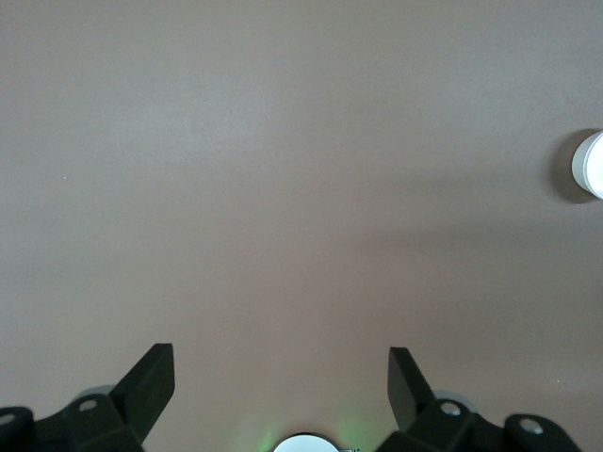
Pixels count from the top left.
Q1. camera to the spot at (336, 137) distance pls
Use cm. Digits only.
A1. 59.2

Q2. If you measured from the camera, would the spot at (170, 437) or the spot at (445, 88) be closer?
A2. spot at (445, 88)

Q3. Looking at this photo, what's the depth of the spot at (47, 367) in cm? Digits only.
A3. 70.0

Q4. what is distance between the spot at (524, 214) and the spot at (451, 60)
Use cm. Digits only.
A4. 27.7

